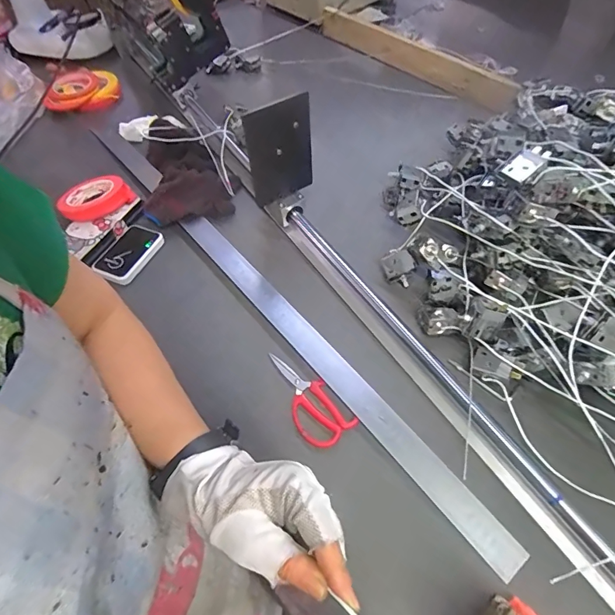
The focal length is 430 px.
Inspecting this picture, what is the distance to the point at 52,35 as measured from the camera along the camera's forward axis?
1.059 meters

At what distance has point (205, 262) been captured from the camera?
2.148 feet

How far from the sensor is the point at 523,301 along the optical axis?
50.9cm

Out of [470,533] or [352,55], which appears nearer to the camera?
[470,533]

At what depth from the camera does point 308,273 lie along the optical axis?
0.643m

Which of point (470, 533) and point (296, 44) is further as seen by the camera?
point (296, 44)

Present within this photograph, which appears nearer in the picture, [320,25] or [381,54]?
[381,54]

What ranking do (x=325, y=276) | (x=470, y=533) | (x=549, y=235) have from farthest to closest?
1. (x=325, y=276)
2. (x=549, y=235)
3. (x=470, y=533)

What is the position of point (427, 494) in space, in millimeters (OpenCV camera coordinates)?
(126, 196, 447)

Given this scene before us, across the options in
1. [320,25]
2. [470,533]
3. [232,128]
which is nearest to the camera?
[470,533]

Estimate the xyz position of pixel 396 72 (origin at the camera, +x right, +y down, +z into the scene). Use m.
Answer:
(0.208, -0.549, 0.994)

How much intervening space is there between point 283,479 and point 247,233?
48.4 centimetres

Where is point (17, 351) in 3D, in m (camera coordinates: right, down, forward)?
(-0.144, 0.022, 0.212)

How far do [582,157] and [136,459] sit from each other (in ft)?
1.871

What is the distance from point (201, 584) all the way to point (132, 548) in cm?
10.6

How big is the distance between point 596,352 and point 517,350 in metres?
0.083

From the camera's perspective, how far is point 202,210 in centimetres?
70.8

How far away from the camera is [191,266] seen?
0.661 meters

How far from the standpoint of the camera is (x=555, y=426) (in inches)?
19.38

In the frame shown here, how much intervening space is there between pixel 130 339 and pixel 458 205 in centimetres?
51.8

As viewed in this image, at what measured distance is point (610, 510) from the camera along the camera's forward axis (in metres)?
0.442

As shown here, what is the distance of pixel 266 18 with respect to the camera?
126.2cm

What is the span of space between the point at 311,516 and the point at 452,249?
447 millimetres
